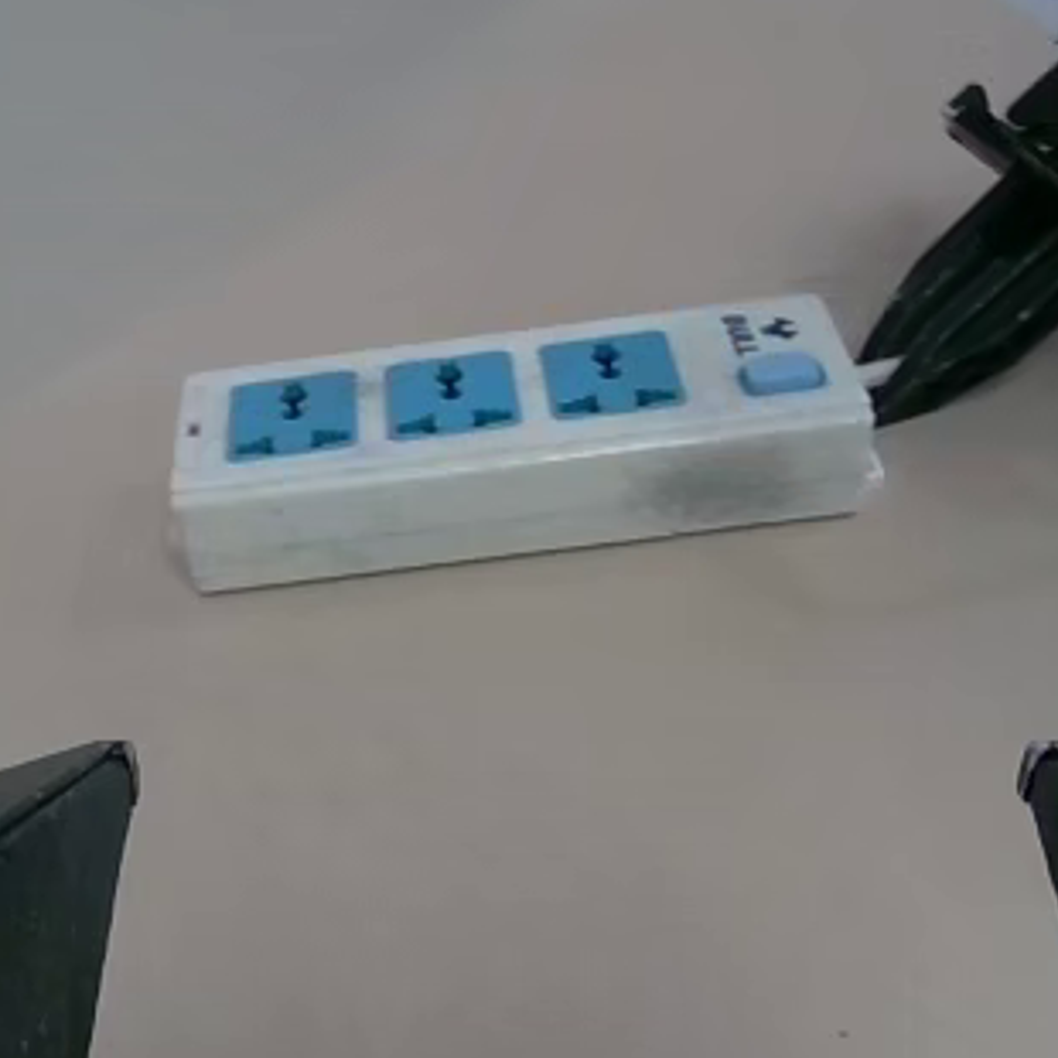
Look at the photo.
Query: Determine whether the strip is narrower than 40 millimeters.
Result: No
